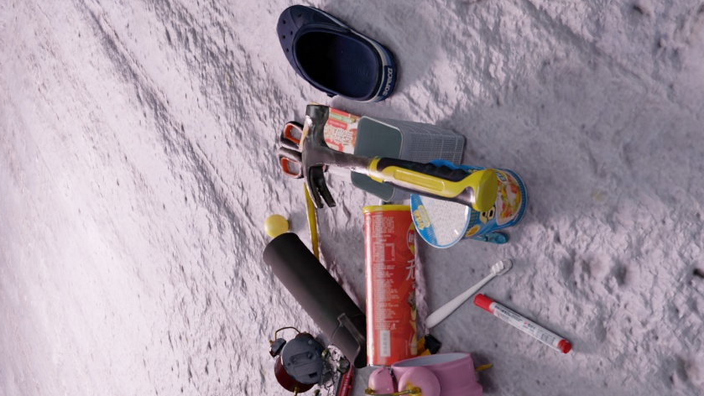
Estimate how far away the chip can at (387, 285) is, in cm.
103.1
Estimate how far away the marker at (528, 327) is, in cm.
90.8
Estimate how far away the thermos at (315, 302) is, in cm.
115.3
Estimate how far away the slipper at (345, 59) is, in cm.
109.5
